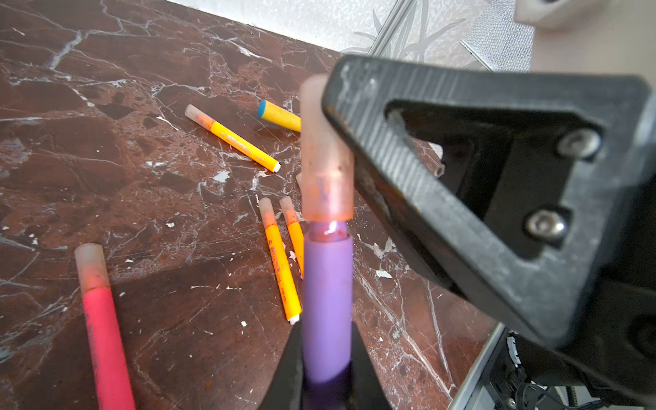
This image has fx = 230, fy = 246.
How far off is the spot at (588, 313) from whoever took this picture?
~5.4cm
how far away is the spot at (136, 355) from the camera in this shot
~17.1cm
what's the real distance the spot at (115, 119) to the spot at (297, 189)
~21.6cm
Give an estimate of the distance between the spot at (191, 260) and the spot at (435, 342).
~30.7cm
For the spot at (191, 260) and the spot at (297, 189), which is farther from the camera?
the spot at (297, 189)
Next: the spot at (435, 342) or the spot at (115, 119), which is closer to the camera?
the spot at (115, 119)
